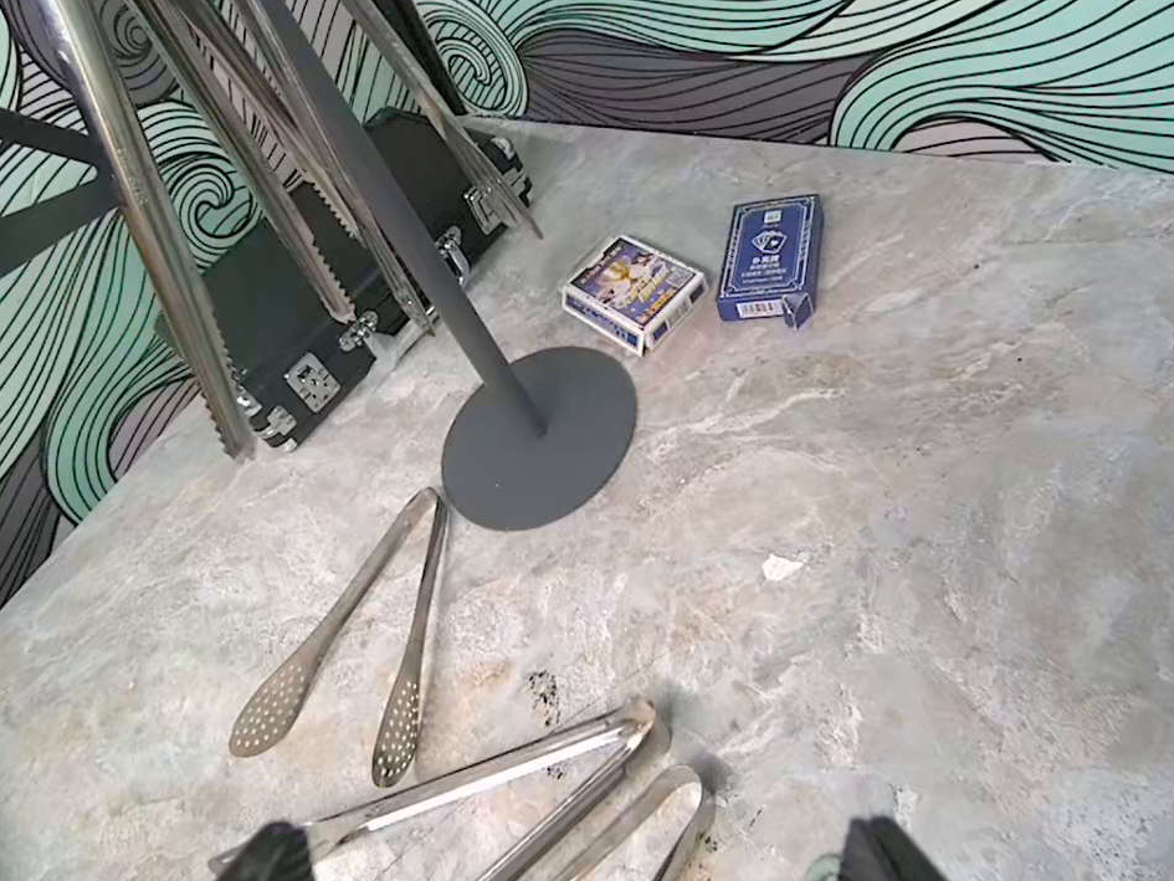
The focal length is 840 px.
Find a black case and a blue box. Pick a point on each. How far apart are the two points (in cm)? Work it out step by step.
Black case: pixel (300, 357), depth ~ 64.8 cm
Blue box: pixel (772, 244), depth ~ 57.8 cm
Difference in the image plane ~ 35.4 cm
Depth difference = 64.8 - 57.8 = 7.0 cm
Total distance = sqrt(difference in the image plane**2 + depth difference**2) = sqrt(35.4**2 + 7.0**2) = 36.1 cm
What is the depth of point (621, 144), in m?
0.753
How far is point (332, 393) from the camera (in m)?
0.678
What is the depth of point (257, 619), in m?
0.575
